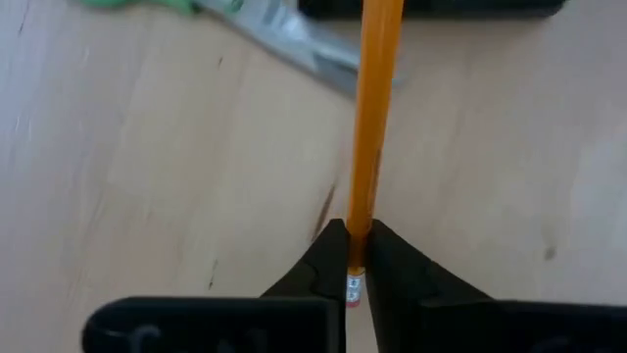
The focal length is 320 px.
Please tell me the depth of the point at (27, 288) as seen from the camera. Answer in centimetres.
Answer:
13.6 centimetres
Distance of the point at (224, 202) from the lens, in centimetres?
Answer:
13.2 centimetres
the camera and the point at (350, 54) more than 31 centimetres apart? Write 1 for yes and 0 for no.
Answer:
0
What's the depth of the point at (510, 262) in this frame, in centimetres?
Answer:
12.1 centimetres
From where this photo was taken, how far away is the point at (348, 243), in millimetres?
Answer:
88 millimetres
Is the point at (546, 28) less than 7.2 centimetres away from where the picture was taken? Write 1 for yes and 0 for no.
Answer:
0
